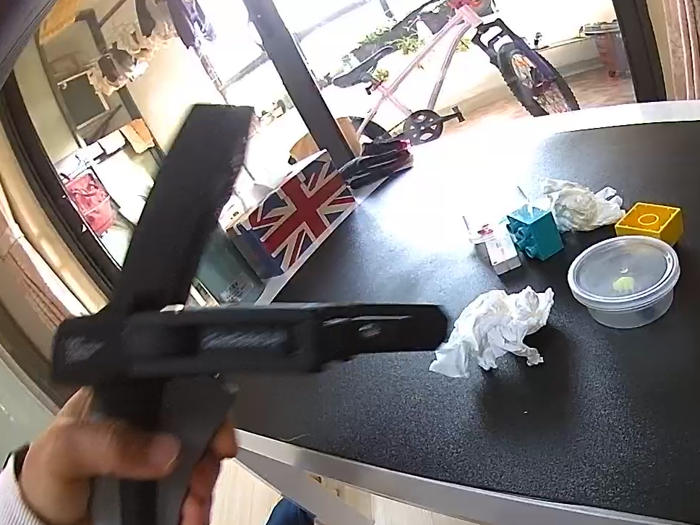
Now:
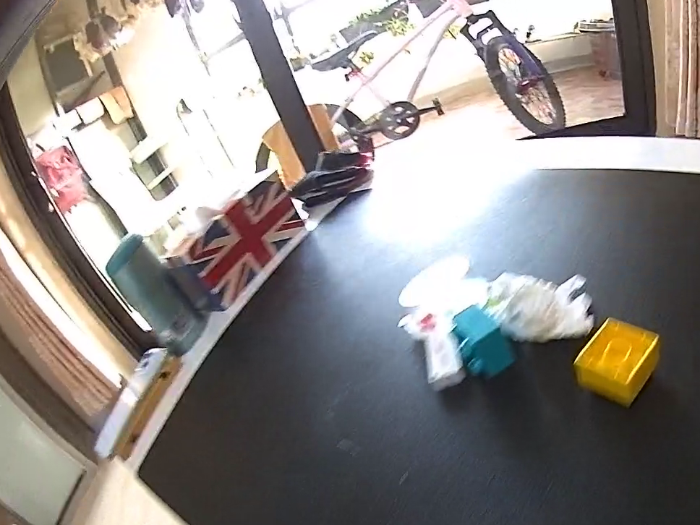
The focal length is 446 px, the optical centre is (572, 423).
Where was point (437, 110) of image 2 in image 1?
[458, 117]
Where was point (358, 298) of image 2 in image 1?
[415, 235]
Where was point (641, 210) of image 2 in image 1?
[657, 151]
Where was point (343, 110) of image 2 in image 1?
[367, 122]
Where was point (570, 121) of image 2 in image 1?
hidden
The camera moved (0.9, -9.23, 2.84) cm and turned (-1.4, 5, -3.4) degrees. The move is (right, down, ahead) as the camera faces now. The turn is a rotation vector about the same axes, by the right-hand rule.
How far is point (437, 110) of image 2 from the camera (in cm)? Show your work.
Match in image 1: (458, 117)
Lens distortion: too large to triangulate
Depth by eye ≈ 133.8 cm
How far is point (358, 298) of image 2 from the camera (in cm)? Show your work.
Match in image 1: (415, 235)
Lens distortion: too large to triangulate
Depth by eye ≈ 33.3 cm
